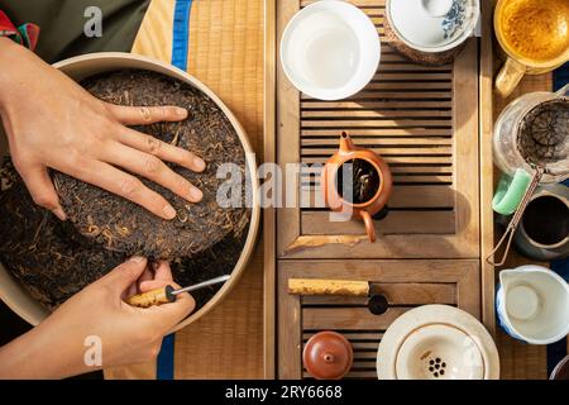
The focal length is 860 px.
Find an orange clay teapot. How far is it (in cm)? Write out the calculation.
Pixel: (357, 182)
Edge pixels: (342, 133), (374, 241)
Apparent size = sqrt((374 - 342)^2 + (241 - 133)^2) = 113 px
True size ≈ 9.7 cm
Distance from the camera = focal length * true size / apparent size = 860 * 9.7 / 113 = 73.8 cm
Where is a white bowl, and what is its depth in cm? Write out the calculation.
Pixel: (435, 346)
Edge pixels: (379, 344), (497, 349)
Apparent size = sqrt((497 - 379)^2 + (349 - 344)^2) = 118 px
True size ≈ 10.2 cm
Distance from the camera = focal length * true size / apparent size = 860 * 10.2 / 118 = 74.3 cm
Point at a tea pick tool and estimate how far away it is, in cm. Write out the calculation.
Pixel: (170, 292)
Edge pixels: (127, 303), (230, 276)
Apparent size = sqrt((230 - 127)^2 + (303 - 276)^2) = 106 px
True size ≈ 9.4 cm
Distance from the camera = focal length * true size / apparent size = 860 * 9.4 / 106 = 76.3 cm
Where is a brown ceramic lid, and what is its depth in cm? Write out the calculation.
Pixel: (328, 356)
Edge pixels: (302, 353), (353, 357)
Apparent size = sqrt((353 - 302)^2 + (357 - 353)^2) = 51 px
True size ≈ 4.4 cm
Distance from the camera = focal length * true size / apparent size = 860 * 4.4 / 51 = 74.2 cm
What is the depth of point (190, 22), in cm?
88.0
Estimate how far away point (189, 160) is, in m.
0.775
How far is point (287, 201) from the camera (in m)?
0.785
